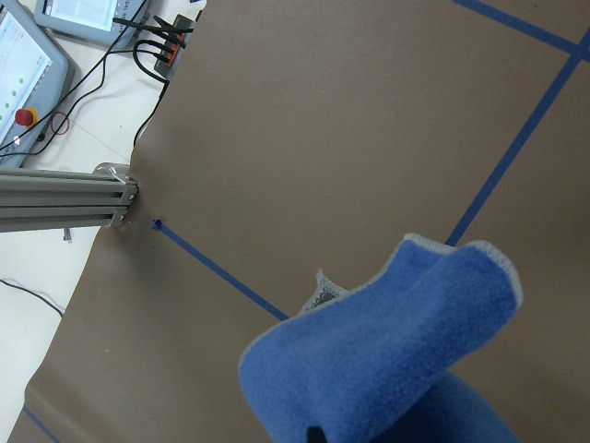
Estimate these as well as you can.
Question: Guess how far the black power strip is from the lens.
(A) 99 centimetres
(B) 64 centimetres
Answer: B

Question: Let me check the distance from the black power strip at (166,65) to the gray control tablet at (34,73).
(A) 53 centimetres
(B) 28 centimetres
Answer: B

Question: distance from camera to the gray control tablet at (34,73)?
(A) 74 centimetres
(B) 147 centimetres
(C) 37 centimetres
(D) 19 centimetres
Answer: A

